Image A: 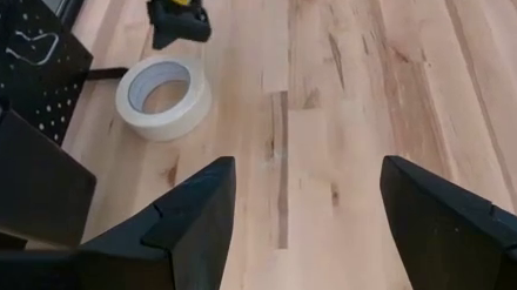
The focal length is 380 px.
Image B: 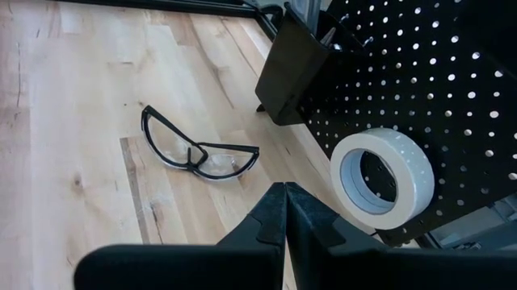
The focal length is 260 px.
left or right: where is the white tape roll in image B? right
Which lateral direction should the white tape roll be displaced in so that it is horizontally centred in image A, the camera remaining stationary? right
